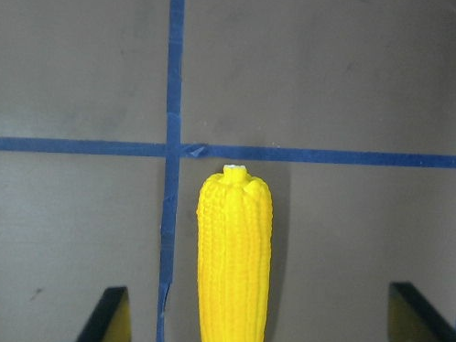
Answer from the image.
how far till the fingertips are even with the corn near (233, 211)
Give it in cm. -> 10.4 centimeters
